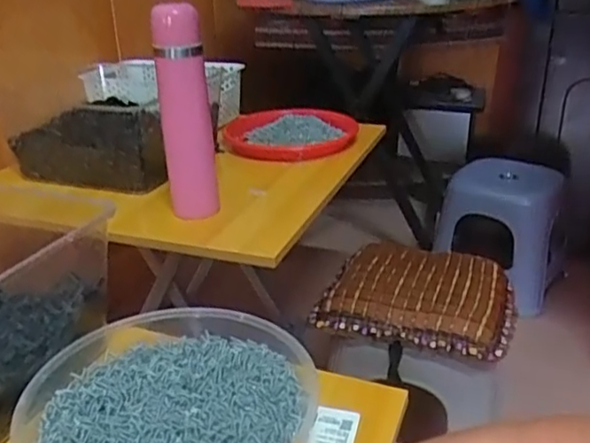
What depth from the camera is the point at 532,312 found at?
151.7 centimetres

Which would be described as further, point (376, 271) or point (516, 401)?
point (516, 401)

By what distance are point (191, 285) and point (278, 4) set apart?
65.9 cm

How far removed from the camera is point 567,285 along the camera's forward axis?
5.097ft

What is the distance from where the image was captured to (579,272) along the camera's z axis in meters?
1.556

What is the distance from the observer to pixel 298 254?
6.123ft

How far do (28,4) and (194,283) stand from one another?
2.494ft

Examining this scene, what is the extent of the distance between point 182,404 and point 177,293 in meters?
0.649

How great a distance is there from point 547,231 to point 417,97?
1.124m

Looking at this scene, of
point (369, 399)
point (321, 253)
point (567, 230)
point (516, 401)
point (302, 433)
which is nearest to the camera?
point (302, 433)

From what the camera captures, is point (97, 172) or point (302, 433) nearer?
point (302, 433)

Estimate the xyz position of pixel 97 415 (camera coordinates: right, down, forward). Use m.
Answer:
(-0.157, 0.153, 0.477)

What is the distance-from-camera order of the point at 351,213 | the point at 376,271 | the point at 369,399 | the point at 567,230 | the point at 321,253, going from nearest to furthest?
the point at 369,399
the point at 376,271
the point at 567,230
the point at 321,253
the point at 351,213

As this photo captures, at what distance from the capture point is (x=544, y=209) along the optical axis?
1.462 m

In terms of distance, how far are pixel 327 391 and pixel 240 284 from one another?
2.723 ft

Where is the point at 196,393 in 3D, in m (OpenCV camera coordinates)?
(-0.084, 0.146, 0.510)

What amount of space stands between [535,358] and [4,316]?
1.178 m

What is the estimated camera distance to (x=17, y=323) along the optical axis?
0.574m

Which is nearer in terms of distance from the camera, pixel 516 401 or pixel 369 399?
pixel 369 399

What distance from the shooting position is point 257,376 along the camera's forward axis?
0.519 meters

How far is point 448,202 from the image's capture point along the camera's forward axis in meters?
1.618

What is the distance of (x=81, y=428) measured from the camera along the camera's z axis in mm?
461

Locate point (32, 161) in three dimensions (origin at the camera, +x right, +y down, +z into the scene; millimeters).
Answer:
(-437, -99, 1000)
